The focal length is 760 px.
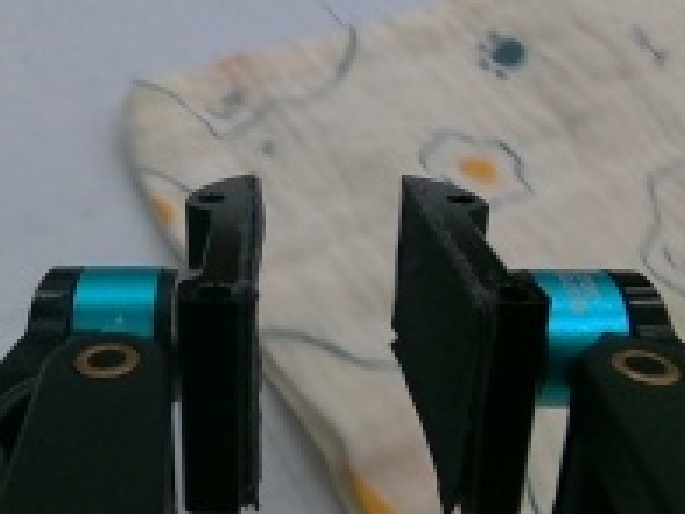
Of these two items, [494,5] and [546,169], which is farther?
[494,5]

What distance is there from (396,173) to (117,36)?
0.292 ft

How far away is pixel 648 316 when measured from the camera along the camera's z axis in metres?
0.083

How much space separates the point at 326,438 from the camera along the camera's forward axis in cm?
15.3

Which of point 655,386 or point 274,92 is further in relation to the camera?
point 274,92

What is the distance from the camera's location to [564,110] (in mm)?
227

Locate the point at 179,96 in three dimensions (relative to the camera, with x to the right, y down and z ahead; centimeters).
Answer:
(-4.4, -4.3, 20.0)

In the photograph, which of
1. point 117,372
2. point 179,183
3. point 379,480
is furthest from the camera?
point 179,183

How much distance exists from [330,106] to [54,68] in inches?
3.01

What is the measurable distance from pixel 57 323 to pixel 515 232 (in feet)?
0.452

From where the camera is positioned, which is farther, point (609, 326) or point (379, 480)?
point (379, 480)

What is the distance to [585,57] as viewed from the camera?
24.4 cm

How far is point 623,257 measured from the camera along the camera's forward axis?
0.648ft

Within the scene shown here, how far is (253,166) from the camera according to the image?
19.1 cm

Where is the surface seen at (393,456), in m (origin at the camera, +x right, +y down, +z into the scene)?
(0.009, 0.039, 0.154)

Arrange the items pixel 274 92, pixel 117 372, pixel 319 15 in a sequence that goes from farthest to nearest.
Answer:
pixel 319 15 > pixel 274 92 > pixel 117 372

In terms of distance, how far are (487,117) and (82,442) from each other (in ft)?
0.589

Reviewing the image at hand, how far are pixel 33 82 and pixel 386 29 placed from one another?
0.107 metres

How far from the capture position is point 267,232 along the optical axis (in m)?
0.179

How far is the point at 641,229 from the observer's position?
0.204 meters

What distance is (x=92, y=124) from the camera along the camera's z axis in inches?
7.41

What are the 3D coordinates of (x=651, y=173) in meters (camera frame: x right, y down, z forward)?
(0.084, -0.023, 0.218)
